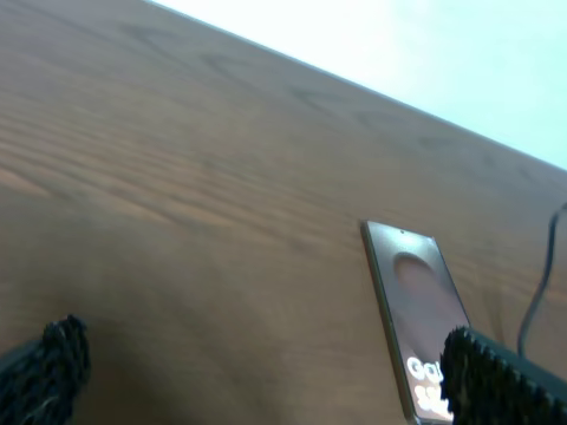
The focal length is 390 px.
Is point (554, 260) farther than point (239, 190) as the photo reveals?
Yes

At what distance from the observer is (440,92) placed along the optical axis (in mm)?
587

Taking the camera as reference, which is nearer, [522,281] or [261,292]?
[261,292]

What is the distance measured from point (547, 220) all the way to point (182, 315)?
0.544 m

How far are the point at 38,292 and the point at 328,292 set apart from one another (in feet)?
0.579

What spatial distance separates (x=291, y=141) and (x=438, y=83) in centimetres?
31.9

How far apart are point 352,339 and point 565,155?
687 mm

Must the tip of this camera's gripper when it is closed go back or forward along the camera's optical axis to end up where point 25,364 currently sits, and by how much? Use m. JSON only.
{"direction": "back", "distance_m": 0.021}

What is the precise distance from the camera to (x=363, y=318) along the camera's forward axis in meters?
0.269

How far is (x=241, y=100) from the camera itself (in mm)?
390

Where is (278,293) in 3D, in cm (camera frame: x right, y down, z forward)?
(-0.4, 5.3, 24.9)

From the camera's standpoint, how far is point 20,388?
2.87 inches

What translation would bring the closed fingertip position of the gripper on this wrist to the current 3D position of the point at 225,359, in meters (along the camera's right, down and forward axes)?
(-0.027, 0.045, 0.108)

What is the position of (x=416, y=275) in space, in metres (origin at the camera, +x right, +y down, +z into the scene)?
(0.108, 0.051, 0.316)

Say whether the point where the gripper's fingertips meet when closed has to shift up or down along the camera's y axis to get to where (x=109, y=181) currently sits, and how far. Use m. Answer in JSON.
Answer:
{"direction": "up", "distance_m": 0.054}

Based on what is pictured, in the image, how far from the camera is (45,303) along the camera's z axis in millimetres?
180

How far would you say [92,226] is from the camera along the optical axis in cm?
21.9

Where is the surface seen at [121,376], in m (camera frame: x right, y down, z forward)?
(-0.076, 0.076, 0.175)

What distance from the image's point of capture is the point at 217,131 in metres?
0.336

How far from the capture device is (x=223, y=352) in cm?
20.6

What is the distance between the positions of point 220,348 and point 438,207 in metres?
0.311

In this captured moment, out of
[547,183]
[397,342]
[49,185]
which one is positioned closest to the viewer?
[49,185]

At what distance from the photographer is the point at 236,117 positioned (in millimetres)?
364

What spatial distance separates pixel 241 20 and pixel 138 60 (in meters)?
0.178

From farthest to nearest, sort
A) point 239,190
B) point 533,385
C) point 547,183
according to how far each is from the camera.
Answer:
1. point 547,183
2. point 239,190
3. point 533,385

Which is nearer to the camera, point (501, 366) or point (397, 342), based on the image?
point (501, 366)

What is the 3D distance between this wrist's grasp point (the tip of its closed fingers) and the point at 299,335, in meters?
0.147
